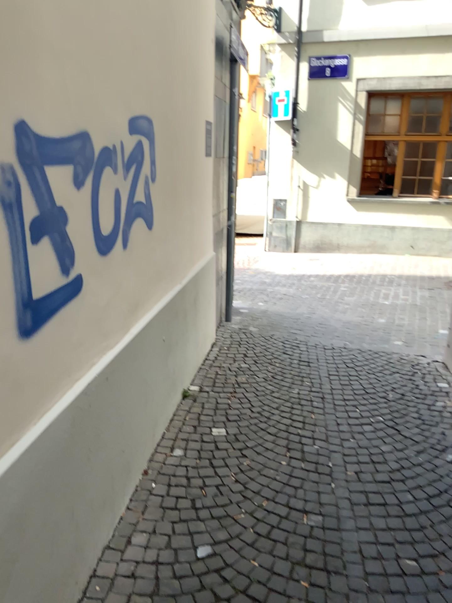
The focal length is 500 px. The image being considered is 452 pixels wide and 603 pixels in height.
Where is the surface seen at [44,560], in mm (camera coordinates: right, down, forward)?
(-589, 867, 1630)

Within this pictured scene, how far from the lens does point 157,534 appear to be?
2121mm

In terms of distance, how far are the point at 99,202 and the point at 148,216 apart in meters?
0.75

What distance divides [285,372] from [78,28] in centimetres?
290

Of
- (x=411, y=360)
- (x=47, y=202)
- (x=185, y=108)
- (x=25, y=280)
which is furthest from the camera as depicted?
(x=411, y=360)

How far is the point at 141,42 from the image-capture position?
250 centimetres

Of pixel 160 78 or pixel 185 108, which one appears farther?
pixel 185 108

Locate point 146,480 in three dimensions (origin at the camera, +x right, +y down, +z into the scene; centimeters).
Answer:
(-39, 92, 248)

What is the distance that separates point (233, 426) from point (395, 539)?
1.16 meters

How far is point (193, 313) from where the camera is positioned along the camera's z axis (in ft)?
13.5

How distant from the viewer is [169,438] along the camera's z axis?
290cm

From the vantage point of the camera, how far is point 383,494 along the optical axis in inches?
98.3

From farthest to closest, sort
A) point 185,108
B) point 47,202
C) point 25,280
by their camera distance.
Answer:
point 185,108
point 47,202
point 25,280

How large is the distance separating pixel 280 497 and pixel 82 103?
1.96m

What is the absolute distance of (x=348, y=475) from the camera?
2645 mm

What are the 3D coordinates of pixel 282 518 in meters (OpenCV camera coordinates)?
(0.26, 1.03, 2.30)

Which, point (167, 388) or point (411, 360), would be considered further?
point (411, 360)

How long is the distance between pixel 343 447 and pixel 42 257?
2100 millimetres

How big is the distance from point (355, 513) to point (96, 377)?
1376 millimetres

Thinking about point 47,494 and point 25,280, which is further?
point 47,494

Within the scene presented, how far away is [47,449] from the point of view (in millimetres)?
1606

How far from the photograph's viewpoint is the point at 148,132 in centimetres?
268

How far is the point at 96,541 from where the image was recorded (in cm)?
209
